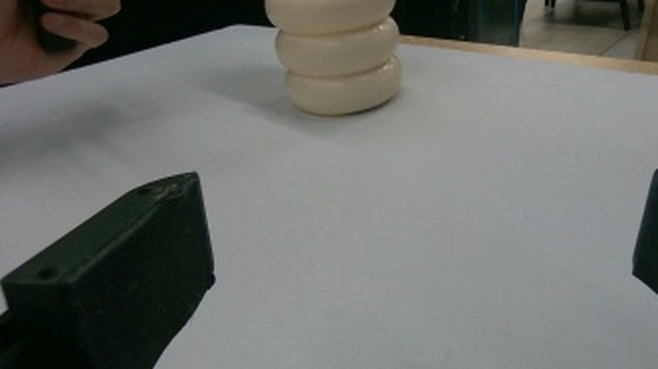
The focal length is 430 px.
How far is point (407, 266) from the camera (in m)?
0.201
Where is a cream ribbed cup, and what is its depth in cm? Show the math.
Location: (337, 40)
Edge pixels: (276, 54), (399, 32)
Size in pixels = √((399 − 276)² + (54 − 32)²) = 125 px
Real size ≈ 10.0 cm
Depth = focal length × real size ÷ size in pixels = 430 × 10.0 ÷ 125 = 34.4 cm
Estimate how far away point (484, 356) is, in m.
0.158
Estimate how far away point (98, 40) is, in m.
0.354
